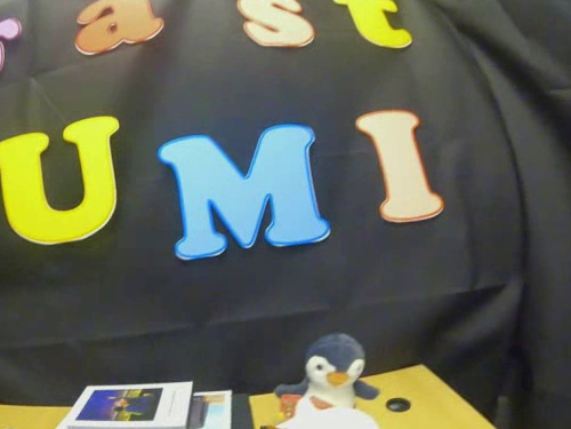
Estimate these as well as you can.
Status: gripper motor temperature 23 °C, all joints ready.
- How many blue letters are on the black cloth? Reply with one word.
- One
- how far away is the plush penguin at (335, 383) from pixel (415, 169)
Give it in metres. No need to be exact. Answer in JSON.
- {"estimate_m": 0.55}
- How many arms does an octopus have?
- An octopus has eight arms.
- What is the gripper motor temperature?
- The gripper motor temperature is 23 °C.
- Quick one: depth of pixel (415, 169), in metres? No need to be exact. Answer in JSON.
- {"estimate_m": 0.81}
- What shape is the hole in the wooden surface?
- The hole in the wooden surface is round.
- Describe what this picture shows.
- Colourful cut-out letters hang on a black cloth above a wooden surface with a soft toy and some printed material on it.
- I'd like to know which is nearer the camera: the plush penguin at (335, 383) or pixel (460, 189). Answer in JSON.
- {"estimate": "plush penguin at (335, 383)"}
